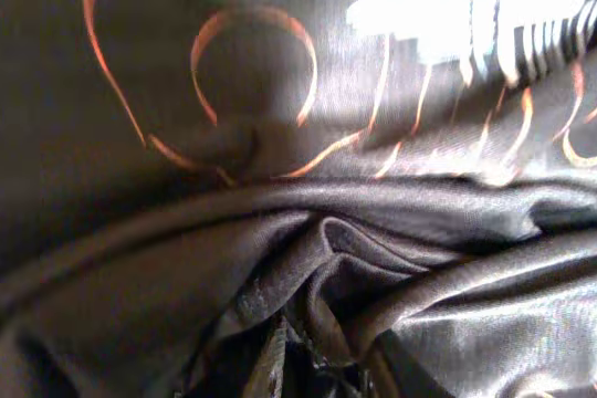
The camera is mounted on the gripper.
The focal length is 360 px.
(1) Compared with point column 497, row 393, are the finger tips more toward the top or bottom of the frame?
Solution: top
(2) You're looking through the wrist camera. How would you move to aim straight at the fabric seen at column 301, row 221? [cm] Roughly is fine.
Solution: left 0 cm / up 3 cm
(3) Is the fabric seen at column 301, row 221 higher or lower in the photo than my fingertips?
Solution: higher
